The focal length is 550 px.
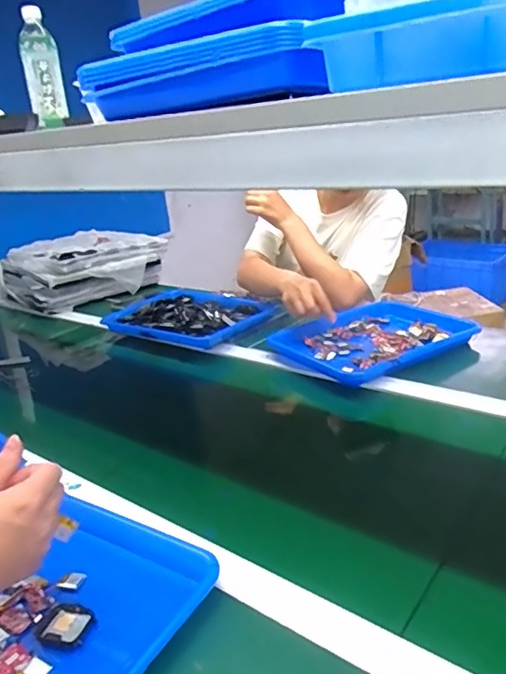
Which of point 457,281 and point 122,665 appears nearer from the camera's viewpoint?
point 122,665

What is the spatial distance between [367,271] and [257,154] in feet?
2.608

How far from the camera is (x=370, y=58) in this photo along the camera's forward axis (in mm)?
336

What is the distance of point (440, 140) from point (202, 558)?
0.401 metres

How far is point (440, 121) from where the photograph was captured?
0.968 ft

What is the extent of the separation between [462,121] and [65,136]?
0.356 metres

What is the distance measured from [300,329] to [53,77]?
0.633m

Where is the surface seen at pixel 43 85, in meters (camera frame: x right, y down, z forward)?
(-0.360, -0.433, 0.943)

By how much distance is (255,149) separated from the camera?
1.340 ft

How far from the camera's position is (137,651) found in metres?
0.433

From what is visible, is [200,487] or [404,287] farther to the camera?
[404,287]

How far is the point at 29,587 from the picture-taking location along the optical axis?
509mm

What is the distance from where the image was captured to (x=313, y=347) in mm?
975

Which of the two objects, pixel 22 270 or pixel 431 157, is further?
pixel 22 270

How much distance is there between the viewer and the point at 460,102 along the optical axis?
0.283m

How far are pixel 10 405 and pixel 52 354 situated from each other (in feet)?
1.045

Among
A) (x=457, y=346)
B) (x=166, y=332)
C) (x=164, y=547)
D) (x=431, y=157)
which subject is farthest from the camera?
(x=166, y=332)

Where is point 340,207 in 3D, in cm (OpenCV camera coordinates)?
(19.7, -29.1, 123.2)

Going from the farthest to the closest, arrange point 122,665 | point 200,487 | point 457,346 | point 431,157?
point 457,346
point 200,487
point 122,665
point 431,157

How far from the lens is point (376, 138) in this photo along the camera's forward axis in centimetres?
31.9

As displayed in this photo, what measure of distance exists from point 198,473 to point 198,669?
0.941ft

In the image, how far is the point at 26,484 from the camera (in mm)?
445

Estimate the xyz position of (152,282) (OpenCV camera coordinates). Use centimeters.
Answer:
(-27.0, -14.7, 147.7)
